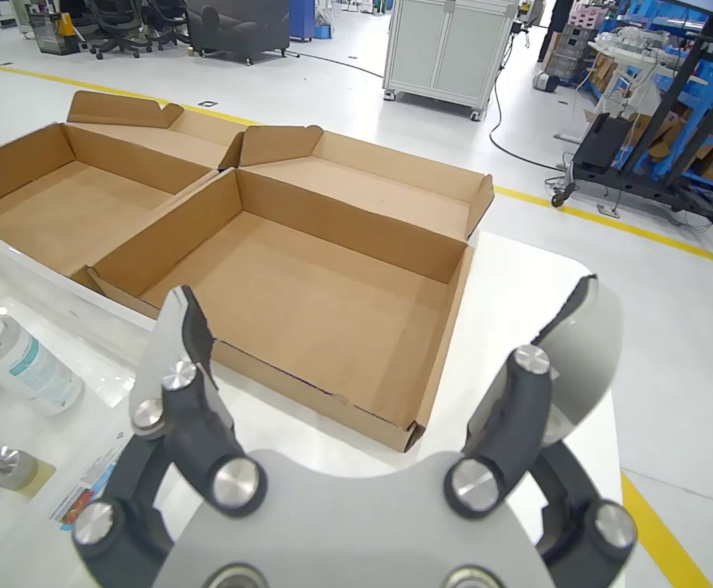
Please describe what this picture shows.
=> The picture shows a two-fingered gripper above a white surface holding two open, empty cardboard boxes, with a bottle at the left and a workshop floor with yellow lines, chairs and equipment in the background.
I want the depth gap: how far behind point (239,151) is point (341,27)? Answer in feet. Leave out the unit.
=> 13.1
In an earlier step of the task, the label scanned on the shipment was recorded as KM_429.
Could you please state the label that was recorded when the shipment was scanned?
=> The recorded shipment label was KM_429.
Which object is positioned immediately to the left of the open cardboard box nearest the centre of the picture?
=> Another open cardboard box is immediately to its left.
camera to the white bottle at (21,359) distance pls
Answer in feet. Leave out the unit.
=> 0.7
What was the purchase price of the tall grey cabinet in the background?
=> The price of the cabinet cannot be determined from the photo.
